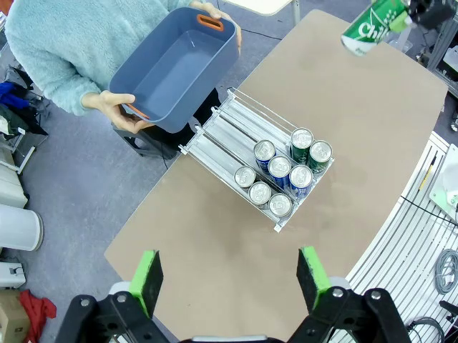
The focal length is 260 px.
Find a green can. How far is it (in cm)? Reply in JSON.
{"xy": [369, 28], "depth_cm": 29.4}
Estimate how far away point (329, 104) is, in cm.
71.8
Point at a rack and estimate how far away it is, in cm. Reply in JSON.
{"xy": [222, 146], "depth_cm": 75.9}
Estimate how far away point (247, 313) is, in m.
0.623
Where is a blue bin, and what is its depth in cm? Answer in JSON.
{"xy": [179, 63], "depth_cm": 63.0}
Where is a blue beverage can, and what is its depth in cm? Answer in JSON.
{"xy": [279, 164], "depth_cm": 56.2}
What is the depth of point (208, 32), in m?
0.606
